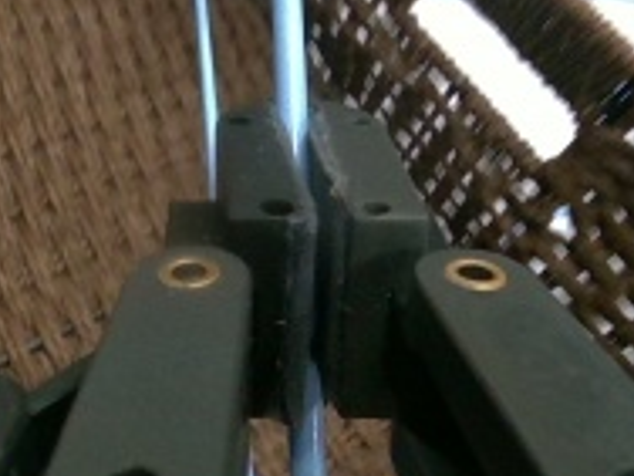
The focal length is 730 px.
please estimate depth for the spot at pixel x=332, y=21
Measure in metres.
0.302 metres
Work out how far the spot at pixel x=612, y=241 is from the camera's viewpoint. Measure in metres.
0.243 metres
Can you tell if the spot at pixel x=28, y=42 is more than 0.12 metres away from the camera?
yep
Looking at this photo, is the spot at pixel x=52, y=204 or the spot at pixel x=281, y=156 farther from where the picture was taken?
the spot at pixel x=52, y=204
